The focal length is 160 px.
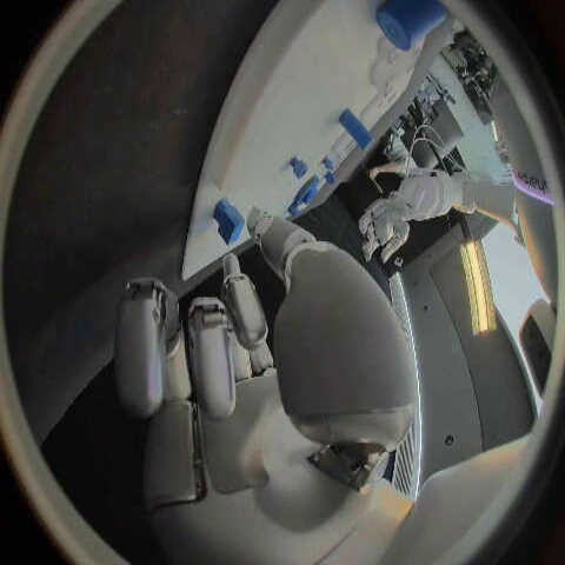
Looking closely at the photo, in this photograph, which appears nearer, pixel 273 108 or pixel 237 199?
pixel 273 108

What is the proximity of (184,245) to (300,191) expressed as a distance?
0.22 metres

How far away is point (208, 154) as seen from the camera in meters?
0.08

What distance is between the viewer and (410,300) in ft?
6.35

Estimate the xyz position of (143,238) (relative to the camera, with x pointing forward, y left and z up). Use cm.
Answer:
(8.5, 9.3, 2.4)

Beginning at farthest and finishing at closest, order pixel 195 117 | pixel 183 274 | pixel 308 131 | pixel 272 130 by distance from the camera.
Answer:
pixel 183 274, pixel 308 131, pixel 272 130, pixel 195 117

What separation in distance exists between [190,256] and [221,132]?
10.4 cm

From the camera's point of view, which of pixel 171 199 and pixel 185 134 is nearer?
pixel 185 134

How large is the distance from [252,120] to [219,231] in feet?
0.26

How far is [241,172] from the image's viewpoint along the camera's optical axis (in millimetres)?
94

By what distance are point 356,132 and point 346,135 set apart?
10.5 cm

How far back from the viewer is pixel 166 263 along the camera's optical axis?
0.417 ft

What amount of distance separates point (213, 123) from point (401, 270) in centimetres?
353.1

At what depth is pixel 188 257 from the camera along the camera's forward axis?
14.4 centimetres

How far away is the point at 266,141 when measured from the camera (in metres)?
0.09

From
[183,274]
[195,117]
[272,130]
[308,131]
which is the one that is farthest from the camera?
[183,274]

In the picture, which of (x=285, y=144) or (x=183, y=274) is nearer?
(x=285, y=144)

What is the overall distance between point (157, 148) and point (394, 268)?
3.57m

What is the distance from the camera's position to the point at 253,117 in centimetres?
6.3

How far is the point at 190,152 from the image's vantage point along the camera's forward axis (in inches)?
2.84

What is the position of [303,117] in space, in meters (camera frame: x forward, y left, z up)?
(0.089, -0.018, 0.094)

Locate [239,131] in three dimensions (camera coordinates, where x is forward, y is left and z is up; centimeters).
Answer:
(6.8, 2.0, 6.4)

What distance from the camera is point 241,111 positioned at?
0.06 meters
